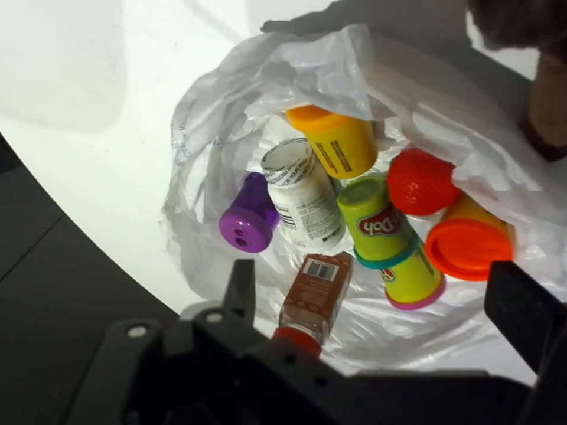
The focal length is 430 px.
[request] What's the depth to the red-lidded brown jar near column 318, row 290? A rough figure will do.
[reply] 38 cm
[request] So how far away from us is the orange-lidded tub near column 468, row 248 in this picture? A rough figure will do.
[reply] 26 cm
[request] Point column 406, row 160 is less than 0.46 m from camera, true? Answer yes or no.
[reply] Yes
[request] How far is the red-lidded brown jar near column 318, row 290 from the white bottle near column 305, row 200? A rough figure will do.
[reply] 10 cm
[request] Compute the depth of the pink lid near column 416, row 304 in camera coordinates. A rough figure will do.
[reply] 34 cm
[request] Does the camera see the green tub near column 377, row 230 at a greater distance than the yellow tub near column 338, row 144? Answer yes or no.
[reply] Yes
